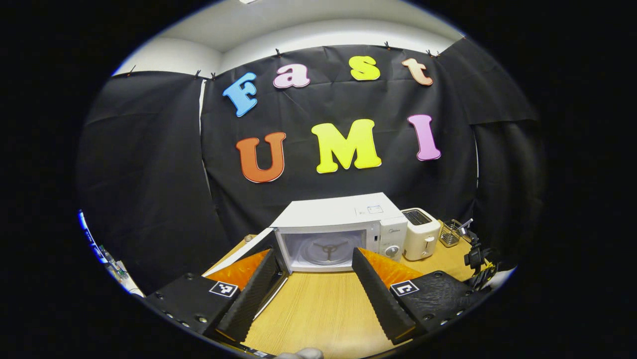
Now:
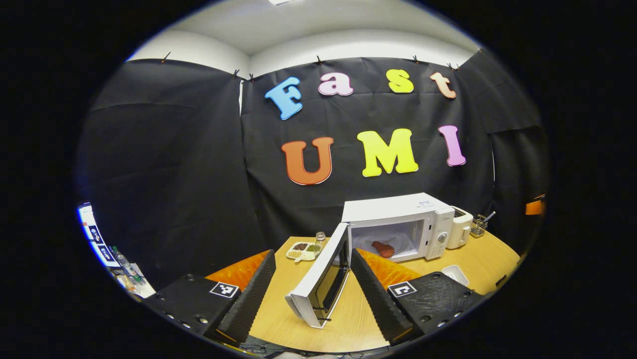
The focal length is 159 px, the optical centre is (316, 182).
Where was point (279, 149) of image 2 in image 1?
[234, 147]
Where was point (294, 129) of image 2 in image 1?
[248, 126]
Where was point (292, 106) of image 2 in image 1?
[248, 102]
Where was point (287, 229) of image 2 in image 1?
[248, 227]
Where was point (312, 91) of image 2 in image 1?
[267, 86]
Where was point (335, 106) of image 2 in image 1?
[290, 99]
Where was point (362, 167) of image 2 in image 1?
[316, 162]
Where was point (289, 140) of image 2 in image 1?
[243, 137]
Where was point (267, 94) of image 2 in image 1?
[225, 92]
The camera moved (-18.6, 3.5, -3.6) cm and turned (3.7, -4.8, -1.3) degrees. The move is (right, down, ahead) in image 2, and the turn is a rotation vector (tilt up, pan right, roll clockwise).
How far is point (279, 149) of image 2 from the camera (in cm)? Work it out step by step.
Match in image 1: (234, 147)
Lens distortion: too large to triangulate
Estimated depth: about 91.2 cm
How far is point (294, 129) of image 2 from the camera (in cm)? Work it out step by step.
Match in image 1: (248, 126)
Lens distortion: too large to triangulate
Estimated depth: about 90.0 cm
